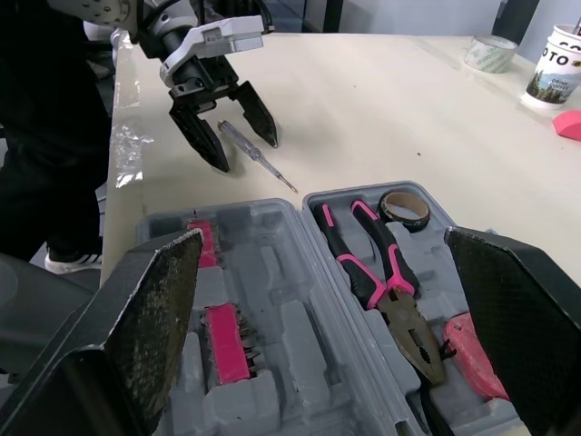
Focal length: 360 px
the location of the screwdriver at (224,126) relative to the grey moulded tool case at (333,376), in camera left/right, up/down, forward/back: 9.8 centimeters left, 19.3 centimeters up and 19.7 centimeters forward
For the tape roll at (491,54) to get to the grey moulded tool case at (333,376), it must be dragged across the image to the left.
the depth move for the screwdriver at (224,126) to reach the tape roll at (491,54), relative to the camera, is farther
the on-screen vertical direction for getting the tape roll at (491,54) to the grey moulded tool case at (333,376) is down
